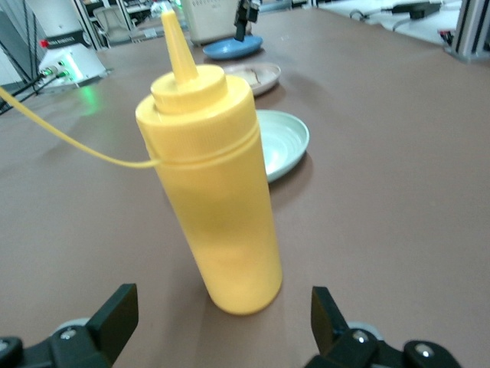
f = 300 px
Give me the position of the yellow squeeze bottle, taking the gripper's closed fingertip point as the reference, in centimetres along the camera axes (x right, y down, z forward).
-1.0, -8.6, -3.9
